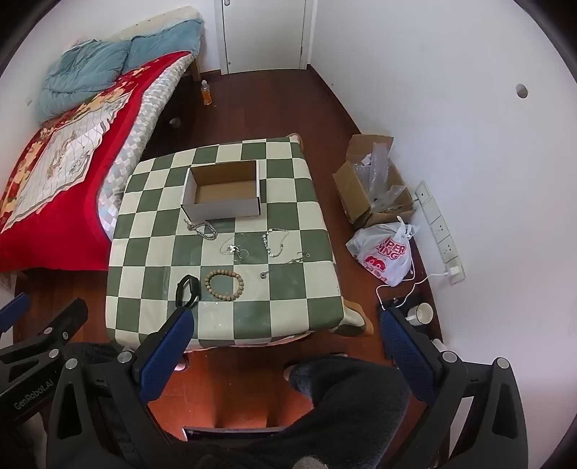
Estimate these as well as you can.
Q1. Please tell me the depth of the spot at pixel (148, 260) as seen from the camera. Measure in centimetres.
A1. The estimated depth of the spot at pixel (148, 260) from the camera is 45.9 centimeters.

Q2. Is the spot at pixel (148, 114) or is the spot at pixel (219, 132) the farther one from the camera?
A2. From the camera's viewpoint, the farther of the spot at pixel (148, 114) and the spot at pixel (219, 132) is the spot at pixel (219, 132).

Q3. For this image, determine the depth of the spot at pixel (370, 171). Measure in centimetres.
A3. The distance between the lens and the spot at pixel (370, 171) is 98.9 centimeters.

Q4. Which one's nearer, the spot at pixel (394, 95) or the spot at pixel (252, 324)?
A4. For the spot at pixel (394, 95) versus the spot at pixel (252, 324), closer to the camera is the spot at pixel (252, 324).

